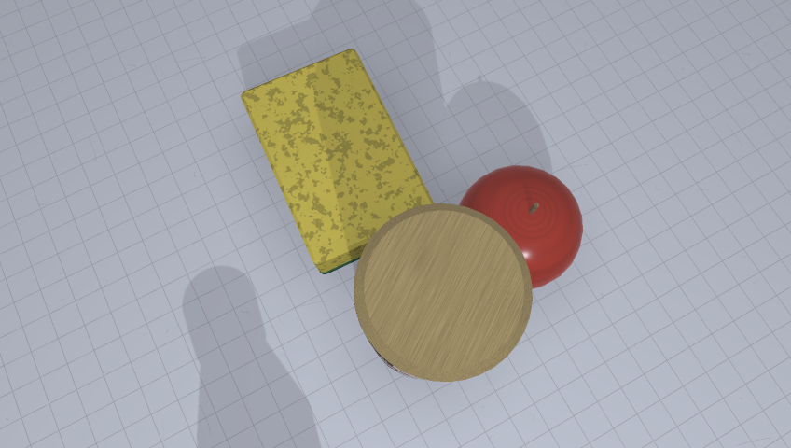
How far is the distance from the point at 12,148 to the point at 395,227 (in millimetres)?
280

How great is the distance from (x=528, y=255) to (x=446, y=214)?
3.15 inches

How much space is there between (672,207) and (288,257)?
0.235 m

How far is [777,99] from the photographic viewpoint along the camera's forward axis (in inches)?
13.97

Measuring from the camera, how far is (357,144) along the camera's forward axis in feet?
1.009

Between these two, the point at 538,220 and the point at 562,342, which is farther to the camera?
the point at 562,342

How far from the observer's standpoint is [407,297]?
19.7 centimetres

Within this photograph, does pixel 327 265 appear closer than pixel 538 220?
No

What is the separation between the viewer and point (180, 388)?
0.304m

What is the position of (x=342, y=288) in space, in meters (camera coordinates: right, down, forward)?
(-0.031, 0.038, 0.320)

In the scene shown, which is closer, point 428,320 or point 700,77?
point 428,320

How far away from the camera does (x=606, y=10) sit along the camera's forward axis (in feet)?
1.219

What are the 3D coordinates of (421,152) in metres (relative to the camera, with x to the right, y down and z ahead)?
(0.016, -0.045, 0.343)

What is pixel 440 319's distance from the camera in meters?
0.195

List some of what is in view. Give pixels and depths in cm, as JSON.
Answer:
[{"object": "sponge", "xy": [334, 156], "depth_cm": 30.6}]

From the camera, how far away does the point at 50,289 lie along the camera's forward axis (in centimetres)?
31.8

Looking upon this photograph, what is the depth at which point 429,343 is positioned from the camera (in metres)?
0.192

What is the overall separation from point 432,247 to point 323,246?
10.4 centimetres
